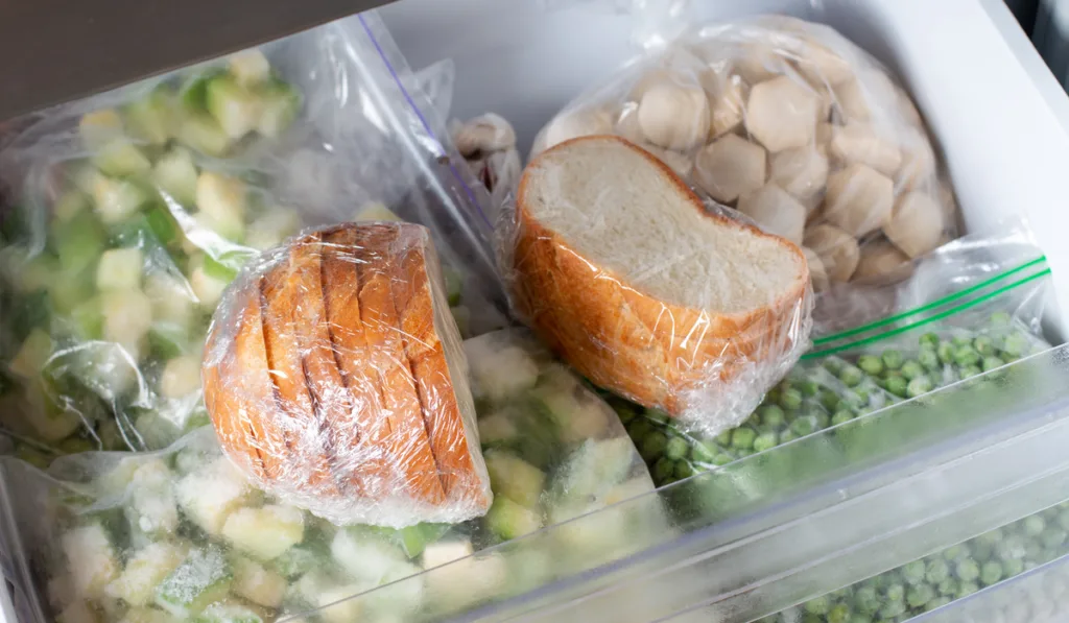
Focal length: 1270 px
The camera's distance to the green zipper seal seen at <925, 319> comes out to 59.4 cm.
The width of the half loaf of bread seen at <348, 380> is 11.5 cm.
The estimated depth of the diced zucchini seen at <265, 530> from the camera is 50.1 cm.
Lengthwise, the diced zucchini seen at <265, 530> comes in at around 3.2 cm.
